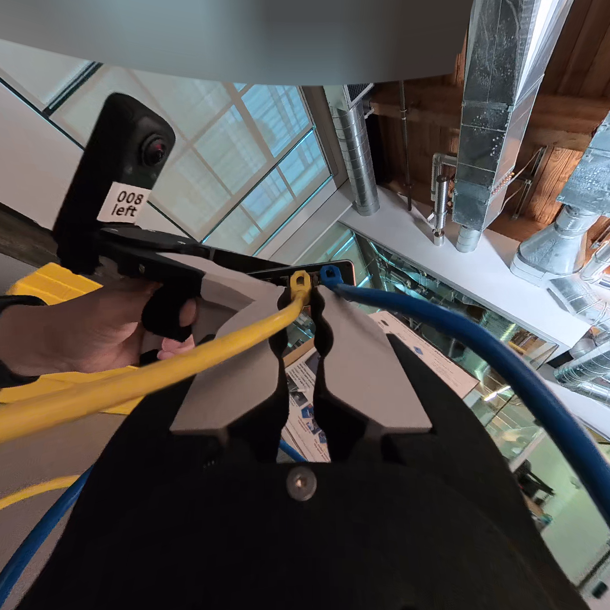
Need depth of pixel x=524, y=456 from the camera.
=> about 9.8ft
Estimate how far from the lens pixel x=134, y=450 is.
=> about 0.2ft
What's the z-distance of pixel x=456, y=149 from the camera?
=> about 9.1ft
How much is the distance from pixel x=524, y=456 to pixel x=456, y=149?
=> about 11.7ft
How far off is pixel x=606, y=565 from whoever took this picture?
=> about 8.1ft
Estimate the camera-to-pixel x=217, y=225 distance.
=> about 10.4ft
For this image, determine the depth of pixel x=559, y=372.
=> about 8.8ft
